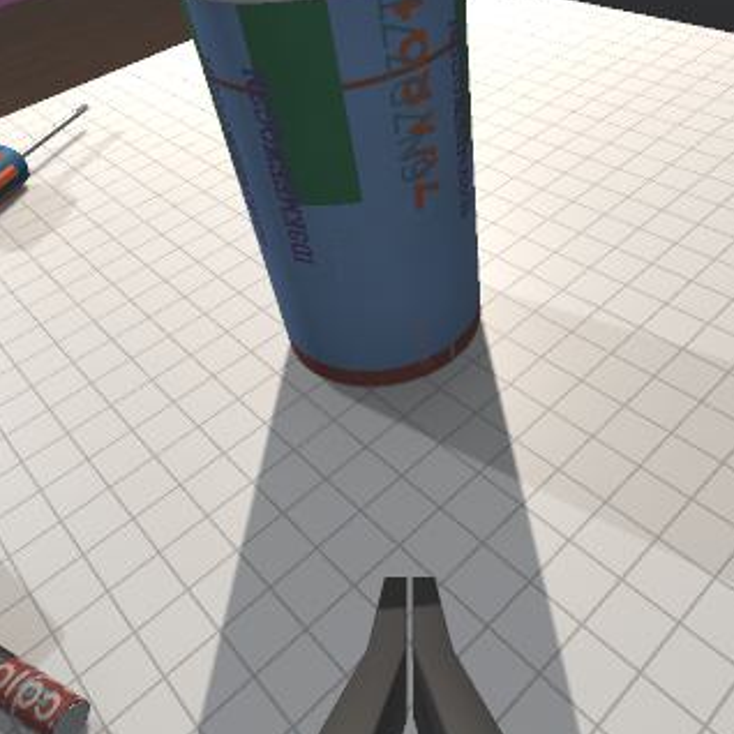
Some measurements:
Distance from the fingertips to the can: 10.1 cm.
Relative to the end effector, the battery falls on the left.
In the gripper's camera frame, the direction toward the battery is down.
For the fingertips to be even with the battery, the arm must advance 2.3 cm.
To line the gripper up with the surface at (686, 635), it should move 6.2 cm to the right and 2.4 cm down.
